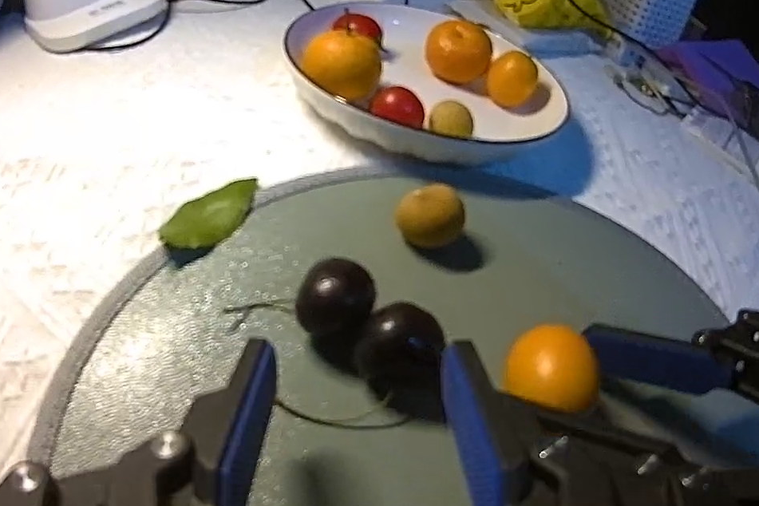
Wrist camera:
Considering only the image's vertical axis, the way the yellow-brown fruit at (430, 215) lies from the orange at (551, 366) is up.
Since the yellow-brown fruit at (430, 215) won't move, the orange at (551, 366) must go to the left in the image to meet it.
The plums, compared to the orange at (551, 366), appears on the left side in the image.
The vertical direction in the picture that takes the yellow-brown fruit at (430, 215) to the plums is down.
